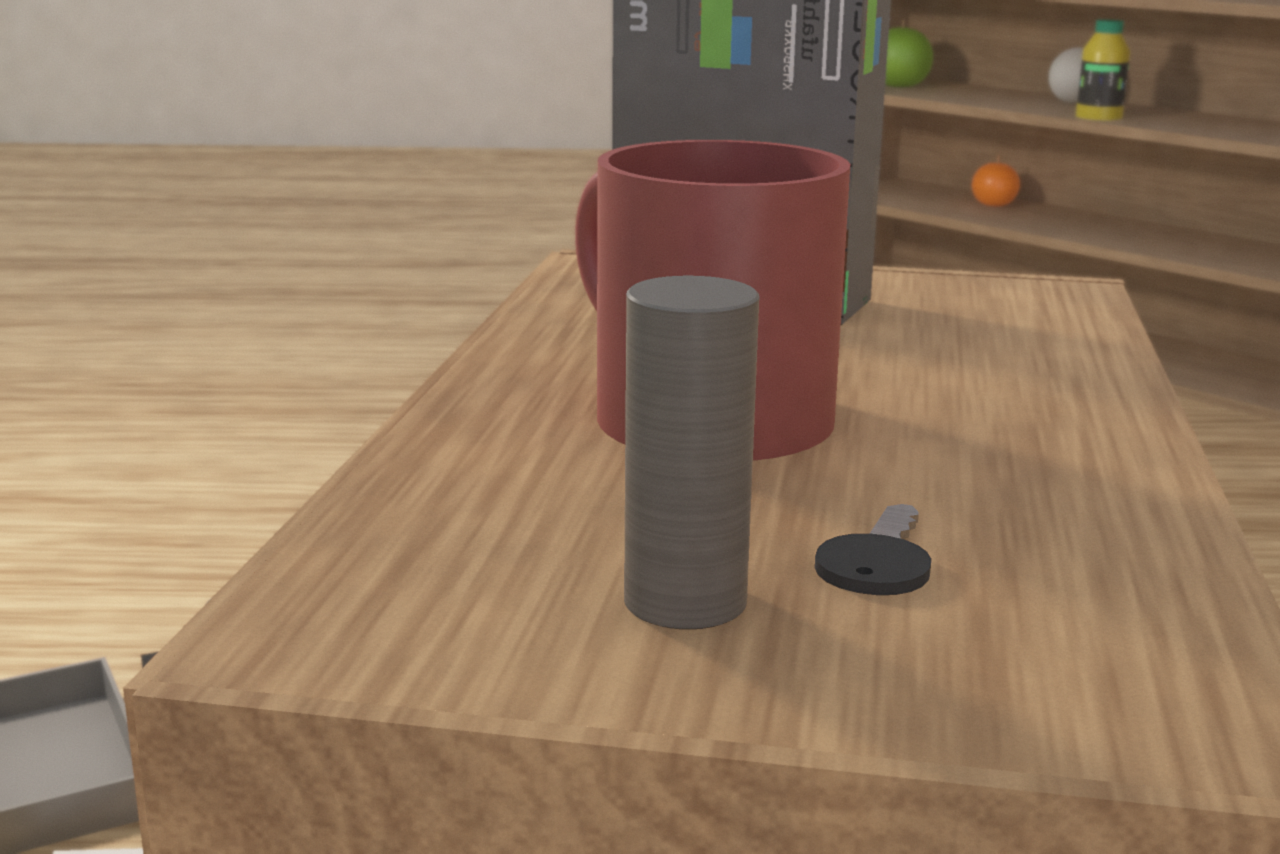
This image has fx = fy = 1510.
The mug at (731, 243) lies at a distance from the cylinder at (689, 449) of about 10.1 cm.
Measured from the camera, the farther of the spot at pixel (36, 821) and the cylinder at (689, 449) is the spot at pixel (36, 821).
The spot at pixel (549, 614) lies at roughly 32.8 cm from the camera.
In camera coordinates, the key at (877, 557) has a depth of 35.0 cm.
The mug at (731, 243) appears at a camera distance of 39.3 cm.
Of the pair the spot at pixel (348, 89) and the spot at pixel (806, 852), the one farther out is the spot at pixel (348, 89).
